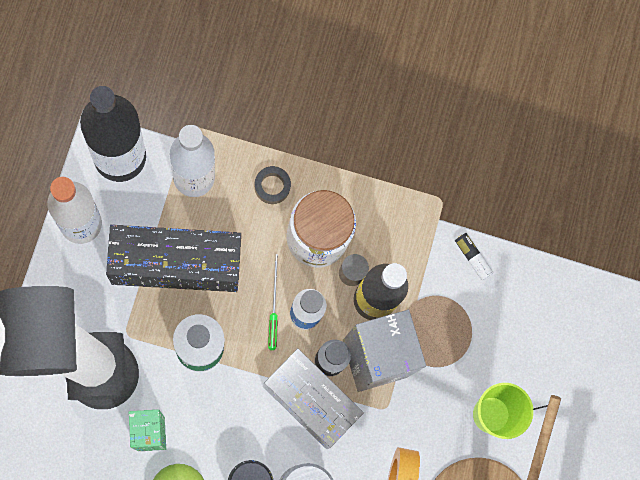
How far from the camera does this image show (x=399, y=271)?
5.660 ft

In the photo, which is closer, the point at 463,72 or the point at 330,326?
the point at 330,326

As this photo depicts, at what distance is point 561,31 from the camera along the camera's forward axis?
2.75 meters

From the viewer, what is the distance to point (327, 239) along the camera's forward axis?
1.82 metres

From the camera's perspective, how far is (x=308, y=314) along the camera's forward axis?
5.975 ft

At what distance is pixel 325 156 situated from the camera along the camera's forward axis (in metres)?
2.67

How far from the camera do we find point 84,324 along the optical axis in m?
1.92

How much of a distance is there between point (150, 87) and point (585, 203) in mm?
885

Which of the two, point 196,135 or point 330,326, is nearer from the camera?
point 196,135

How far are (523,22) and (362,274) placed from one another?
3.411 feet

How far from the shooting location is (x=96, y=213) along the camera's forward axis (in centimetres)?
185.7

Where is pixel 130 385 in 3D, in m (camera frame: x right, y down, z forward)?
(-0.259, 0.199, 1.871)

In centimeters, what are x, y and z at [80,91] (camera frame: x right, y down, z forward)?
(-46.6, -28.9, 266.0)

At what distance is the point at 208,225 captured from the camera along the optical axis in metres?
1.95

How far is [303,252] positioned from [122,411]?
336 mm

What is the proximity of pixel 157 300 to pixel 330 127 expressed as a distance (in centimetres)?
85.3

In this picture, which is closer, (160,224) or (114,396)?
(114,396)

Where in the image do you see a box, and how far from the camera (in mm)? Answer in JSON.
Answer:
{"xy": [312, 399], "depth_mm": 1849}
